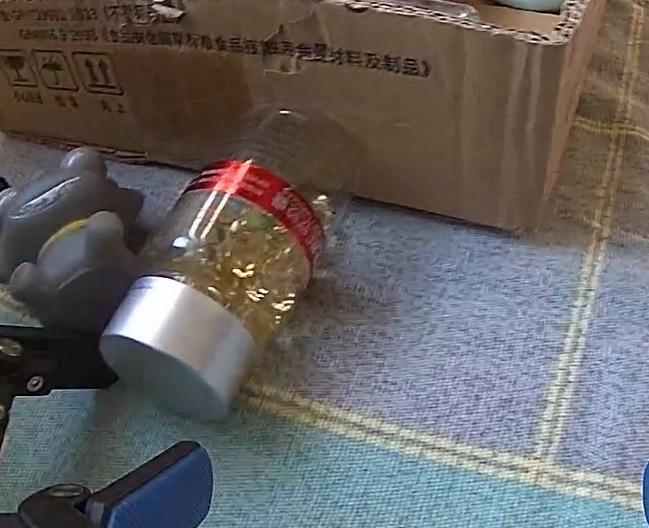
The surface at (x=647, y=226) — depth?
Answer: ~21.5 cm
Depth of the cardboard box at pixel (x=291, y=76) from the viewer?
Answer: ~20.0 cm
Say the depth of the surface at (x=568, y=88).
Answer: ~18.2 cm
How far does the camera sit from the toy at pixel (x=59, y=219)?
Answer: ~18.9 cm
Quick one: depth of the surface at (x=325, y=412)?
Answer: ~18.5 cm
